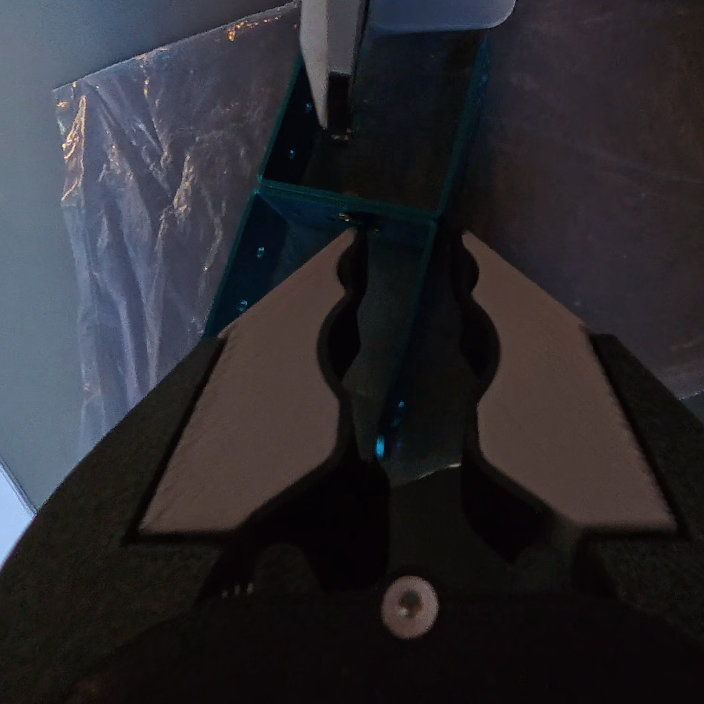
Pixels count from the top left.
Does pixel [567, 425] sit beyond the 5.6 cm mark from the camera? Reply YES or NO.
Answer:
YES
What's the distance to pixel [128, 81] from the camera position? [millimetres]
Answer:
193
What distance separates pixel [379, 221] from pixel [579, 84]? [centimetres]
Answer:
8.2
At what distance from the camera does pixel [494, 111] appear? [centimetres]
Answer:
15.2
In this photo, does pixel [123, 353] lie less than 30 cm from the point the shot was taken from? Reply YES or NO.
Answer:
YES
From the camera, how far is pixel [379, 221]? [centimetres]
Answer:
14.1
